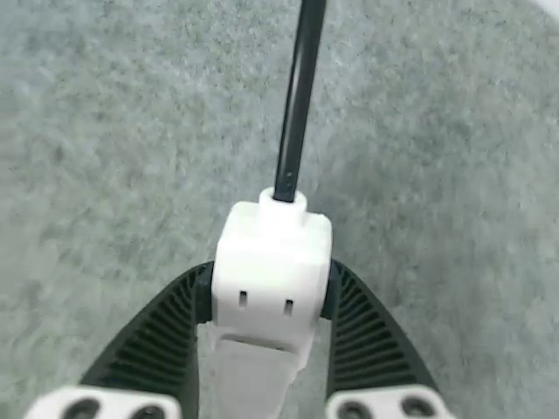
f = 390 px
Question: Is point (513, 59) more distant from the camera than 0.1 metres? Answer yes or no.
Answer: Yes

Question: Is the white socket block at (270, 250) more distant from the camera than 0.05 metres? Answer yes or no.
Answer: Yes

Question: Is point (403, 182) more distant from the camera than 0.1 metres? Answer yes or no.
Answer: Yes

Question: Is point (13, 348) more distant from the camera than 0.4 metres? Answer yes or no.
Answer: No

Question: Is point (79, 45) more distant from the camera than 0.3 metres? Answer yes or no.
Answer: No

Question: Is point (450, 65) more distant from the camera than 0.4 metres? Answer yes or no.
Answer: No

